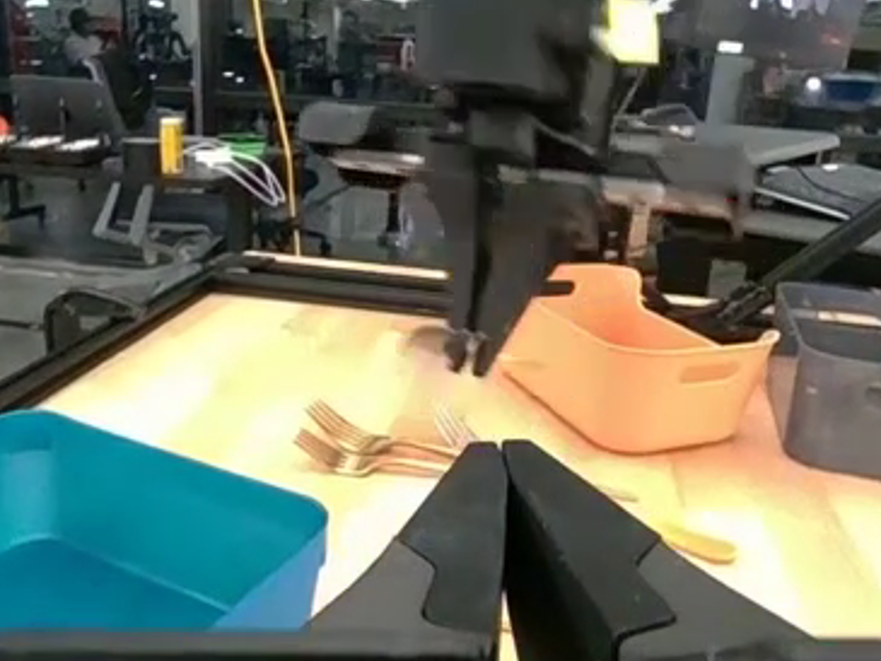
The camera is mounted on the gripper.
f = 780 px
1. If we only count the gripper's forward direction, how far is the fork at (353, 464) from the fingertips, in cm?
33.1 cm
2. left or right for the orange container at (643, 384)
right
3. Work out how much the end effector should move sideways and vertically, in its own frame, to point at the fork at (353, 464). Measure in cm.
5.4 cm to the left and 18.4 cm down
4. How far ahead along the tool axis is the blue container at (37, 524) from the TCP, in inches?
9.4 in
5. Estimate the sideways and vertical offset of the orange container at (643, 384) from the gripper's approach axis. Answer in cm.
12.9 cm to the right and 14.4 cm down
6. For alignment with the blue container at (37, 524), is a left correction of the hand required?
yes
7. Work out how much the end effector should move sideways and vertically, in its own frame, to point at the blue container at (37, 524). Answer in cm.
20.5 cm to the left and 16.8 cm down
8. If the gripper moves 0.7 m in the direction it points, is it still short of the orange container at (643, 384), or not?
no
